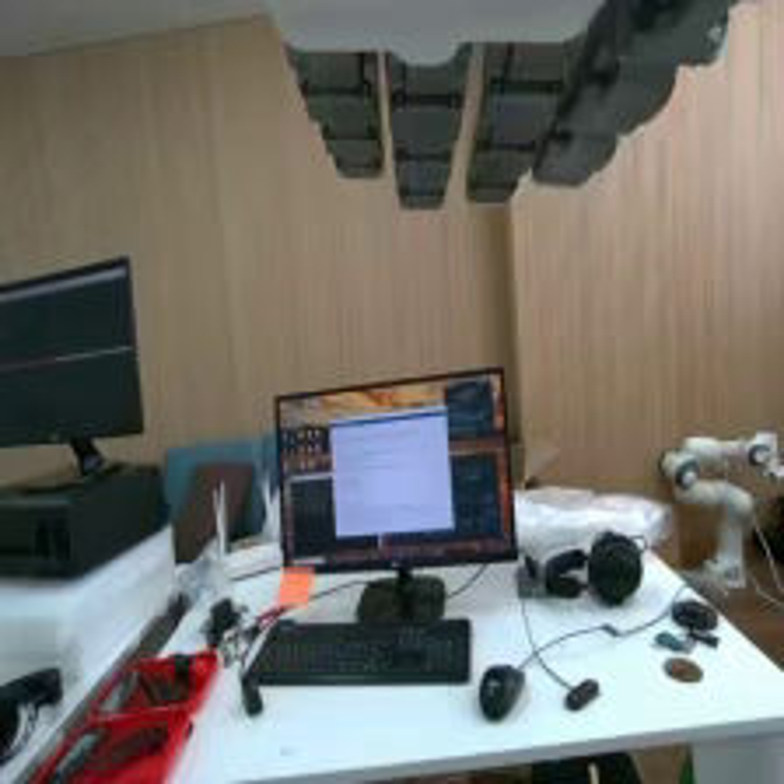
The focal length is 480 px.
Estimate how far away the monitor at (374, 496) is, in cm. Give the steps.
Real size ≈ 49.9 cm
Edges: (284, 503), (507, 486)
Size in pixels = sqrt((507 - 284)^2 + (503 - 486)^2) = 224 px
Depth = focal length * real size / size in pixels = 480 * 49.9 / 224 = 106.9 cm
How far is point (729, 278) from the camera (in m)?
2.471
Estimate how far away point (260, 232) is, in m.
2.555
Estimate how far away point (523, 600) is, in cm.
104.7
